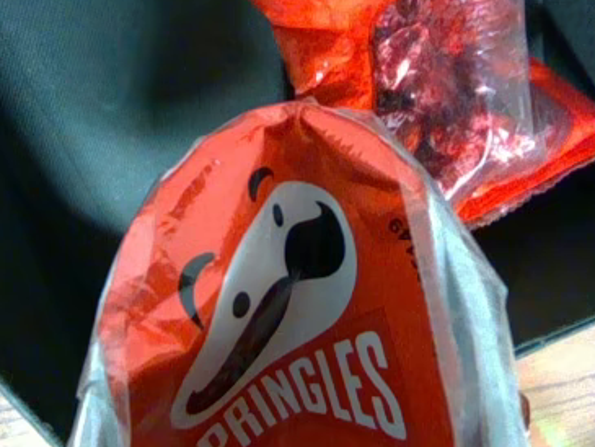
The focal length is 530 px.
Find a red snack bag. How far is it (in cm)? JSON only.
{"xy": [300, 382], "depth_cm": 7.5}
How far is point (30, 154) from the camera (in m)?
0.17
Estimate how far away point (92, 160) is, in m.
0.18
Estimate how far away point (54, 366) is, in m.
0.15
